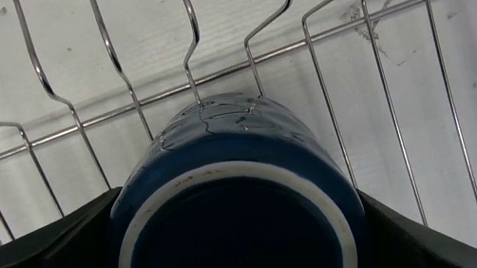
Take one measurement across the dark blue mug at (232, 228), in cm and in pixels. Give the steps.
True size ~ 7.2 cm
Opposite edges: (109, 228), (366, 228)
Apparent size = 366 - 109 = 257 px
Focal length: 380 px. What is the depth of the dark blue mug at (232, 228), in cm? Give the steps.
Depth = focal length * true size / apparent size = 380 * 7.2 / 257 = 10.6 cm
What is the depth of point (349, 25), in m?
0.21
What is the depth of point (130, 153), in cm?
21.7
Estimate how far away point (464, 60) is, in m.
0.21
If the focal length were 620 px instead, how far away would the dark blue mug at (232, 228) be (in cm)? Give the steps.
Depth = focal length * true size / apparent size = 620 * 7.2 / 257 = 17.4 cm
